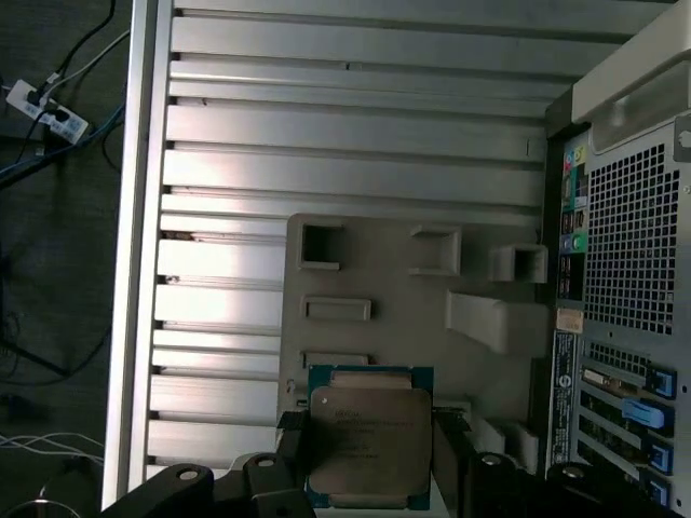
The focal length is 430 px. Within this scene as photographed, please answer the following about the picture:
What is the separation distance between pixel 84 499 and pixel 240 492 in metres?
1.42

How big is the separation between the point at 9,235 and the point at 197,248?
1.14m

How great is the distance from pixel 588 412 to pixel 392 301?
0.580 ft

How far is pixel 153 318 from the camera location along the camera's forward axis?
1.230 feet

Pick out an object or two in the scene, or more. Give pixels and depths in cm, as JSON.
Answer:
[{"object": "grey fixture plate", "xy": [400, 303], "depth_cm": 36.7}, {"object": "cpu", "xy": [369, 433], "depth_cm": 14.5}]

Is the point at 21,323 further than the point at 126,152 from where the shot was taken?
Yes

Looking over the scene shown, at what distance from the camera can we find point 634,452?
0.849 feet

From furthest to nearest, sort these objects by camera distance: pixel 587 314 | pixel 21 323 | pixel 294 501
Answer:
pixel 21 323 → pixel 587 314 → pixel 294 501

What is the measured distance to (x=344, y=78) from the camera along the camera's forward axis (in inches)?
14.78

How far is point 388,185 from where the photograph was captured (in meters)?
0.37

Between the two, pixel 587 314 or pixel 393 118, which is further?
pixel 393 118

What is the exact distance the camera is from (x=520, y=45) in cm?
37.5

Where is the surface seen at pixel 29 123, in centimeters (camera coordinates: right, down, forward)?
(-84.7, -37.8, 113.2)

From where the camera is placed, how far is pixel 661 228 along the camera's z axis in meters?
0.24

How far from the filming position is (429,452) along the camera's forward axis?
0.14 meters

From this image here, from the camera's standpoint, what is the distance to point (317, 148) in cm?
37.5

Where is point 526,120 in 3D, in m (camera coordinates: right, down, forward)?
(0.160, -0.128, 0.376)

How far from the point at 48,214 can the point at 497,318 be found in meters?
1.33
